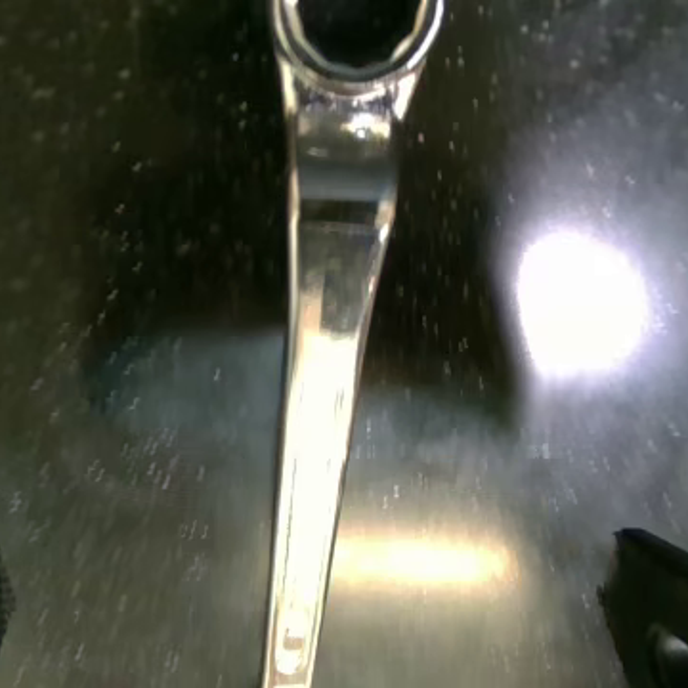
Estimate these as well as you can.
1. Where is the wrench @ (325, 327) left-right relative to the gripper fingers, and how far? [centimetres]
0.4 cm right.
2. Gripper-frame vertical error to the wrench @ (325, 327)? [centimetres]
3.4 cm up.
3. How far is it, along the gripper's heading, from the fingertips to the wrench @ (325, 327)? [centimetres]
1.8 cm.
